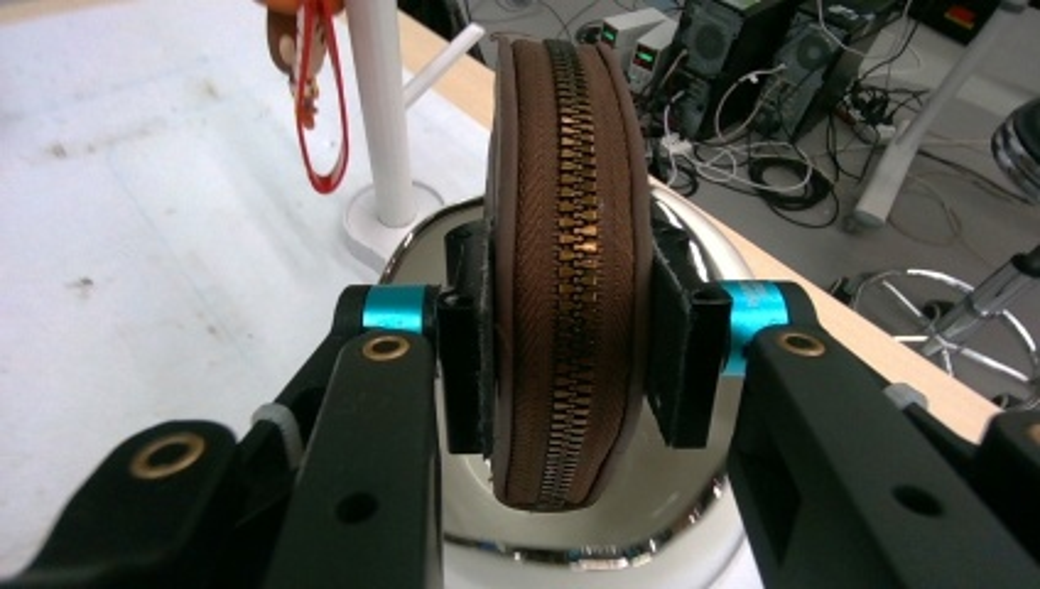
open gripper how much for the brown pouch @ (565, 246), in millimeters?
28 mm
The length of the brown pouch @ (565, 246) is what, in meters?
0.101 m
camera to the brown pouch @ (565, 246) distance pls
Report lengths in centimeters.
9.3 cm
